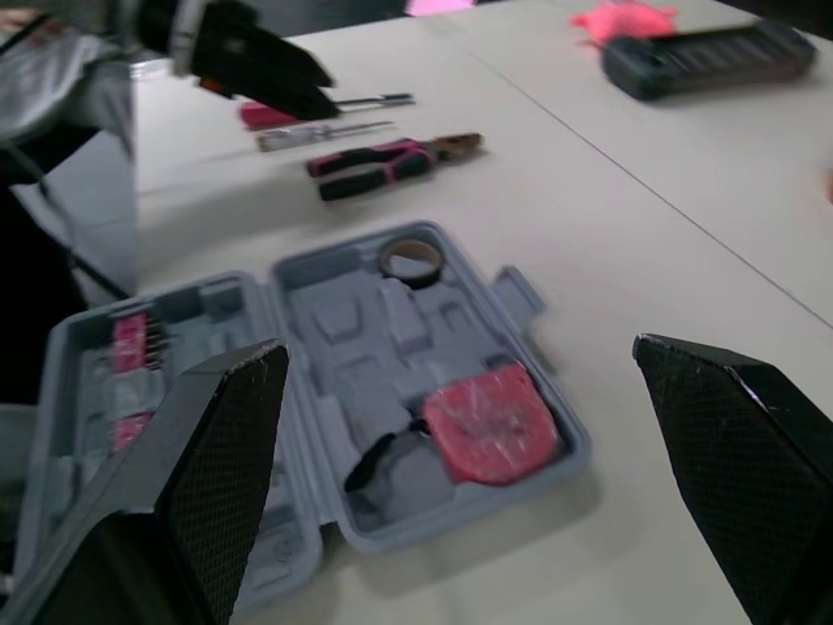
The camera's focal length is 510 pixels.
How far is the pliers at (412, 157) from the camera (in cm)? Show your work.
Physical span: about 13.3 cm
Endpoints: (334, 177), (482, 140)
Span in pixels = sqrt((482 - 334)^2 + (177 - 140)^2) = 153 px
Distance from the camera = focal length * physical span / span in pixels = 510 * 13.3 / 153 = 44.3 cm
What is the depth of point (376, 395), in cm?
27.0
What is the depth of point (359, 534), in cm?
21.0
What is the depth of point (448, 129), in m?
0.48
